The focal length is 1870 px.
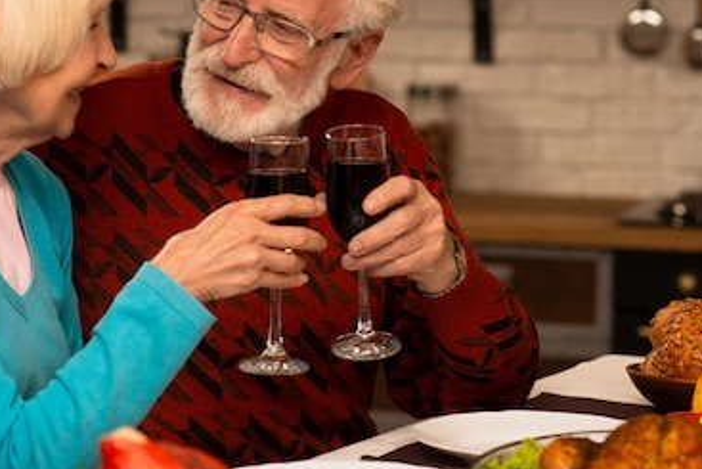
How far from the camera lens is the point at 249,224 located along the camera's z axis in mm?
1967

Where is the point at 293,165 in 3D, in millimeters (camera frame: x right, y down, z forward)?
(-64, -77, 2091)

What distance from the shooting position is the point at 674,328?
88.4 inches

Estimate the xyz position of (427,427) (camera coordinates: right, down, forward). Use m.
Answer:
(0.09, 0.22, 2.15)

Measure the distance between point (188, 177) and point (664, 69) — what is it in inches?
97.1

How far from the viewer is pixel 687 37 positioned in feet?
15.5

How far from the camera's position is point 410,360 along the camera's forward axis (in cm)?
264

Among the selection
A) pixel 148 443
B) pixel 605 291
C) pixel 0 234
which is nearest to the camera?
pixel 148 443

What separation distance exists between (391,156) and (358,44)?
17cm

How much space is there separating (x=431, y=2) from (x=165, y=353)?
3.20m

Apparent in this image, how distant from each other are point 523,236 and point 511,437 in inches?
83.7

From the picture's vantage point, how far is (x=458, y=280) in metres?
2.39

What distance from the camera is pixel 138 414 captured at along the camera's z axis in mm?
1796

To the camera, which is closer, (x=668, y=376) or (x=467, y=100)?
(x=668, y=376)

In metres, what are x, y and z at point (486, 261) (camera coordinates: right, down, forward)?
(0.31, 0.06, 4.31)

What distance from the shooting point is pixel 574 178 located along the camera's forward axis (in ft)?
15.9

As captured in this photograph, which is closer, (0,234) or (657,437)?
(657,437)

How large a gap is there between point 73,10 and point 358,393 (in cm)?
87

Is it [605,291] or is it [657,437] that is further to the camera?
[605,291]

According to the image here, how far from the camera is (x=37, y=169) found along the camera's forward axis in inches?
88.1

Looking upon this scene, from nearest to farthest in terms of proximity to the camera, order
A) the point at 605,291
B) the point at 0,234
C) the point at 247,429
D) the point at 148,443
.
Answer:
the point at 148,443
the point at 0,234
the point at 247,429
the point at 605,291

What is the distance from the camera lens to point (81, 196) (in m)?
2.51

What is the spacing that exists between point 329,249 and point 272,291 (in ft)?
1.16
